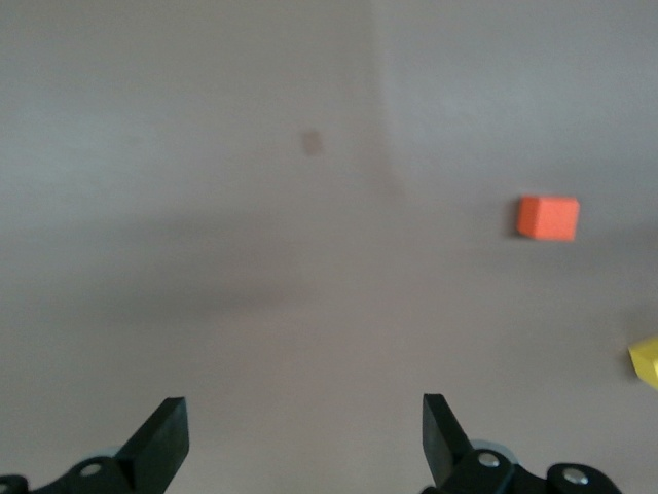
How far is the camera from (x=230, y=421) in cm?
59.2

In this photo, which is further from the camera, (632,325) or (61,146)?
(632,325)

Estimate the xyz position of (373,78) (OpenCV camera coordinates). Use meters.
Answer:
(0.051, -0.211, 0.486)

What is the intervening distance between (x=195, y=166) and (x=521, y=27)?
0.435m

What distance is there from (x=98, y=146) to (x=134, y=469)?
0.493 meters

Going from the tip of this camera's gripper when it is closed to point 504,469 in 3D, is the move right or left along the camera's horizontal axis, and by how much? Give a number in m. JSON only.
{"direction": "right", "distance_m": 0.054}

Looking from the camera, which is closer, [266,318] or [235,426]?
[266,318]

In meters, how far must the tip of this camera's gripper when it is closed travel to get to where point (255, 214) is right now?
0.385

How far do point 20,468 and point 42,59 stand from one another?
0.589 metres

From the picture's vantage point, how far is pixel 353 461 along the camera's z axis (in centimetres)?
61.3

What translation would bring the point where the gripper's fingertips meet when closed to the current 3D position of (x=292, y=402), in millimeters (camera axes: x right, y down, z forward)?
(-48, 161, 423)

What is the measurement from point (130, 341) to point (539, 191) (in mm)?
596

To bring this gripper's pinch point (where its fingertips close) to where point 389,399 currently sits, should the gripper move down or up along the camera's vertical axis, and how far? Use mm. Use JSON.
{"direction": "down", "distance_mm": 157}

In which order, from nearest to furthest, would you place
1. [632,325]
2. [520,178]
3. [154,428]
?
1. [154,428]
2. [520,178]
3. [632,325]

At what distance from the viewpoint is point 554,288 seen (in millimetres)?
554

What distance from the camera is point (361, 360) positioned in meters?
0.573

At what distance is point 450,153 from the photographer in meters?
0.509

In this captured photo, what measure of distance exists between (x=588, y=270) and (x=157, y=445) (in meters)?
0.592

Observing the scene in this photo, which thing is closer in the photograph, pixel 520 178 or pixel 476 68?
pixel 476 68

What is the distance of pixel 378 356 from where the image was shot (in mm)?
572

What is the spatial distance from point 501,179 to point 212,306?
423mm

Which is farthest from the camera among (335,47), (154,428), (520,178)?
(520,178)

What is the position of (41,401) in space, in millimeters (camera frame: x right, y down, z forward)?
(-426, 220, 578)

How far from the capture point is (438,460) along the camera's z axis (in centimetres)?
12.9

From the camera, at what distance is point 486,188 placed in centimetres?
52.0

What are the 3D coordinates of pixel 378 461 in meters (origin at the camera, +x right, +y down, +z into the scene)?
(0.072, 0.325, 0.614)

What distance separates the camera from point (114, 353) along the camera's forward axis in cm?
56.3
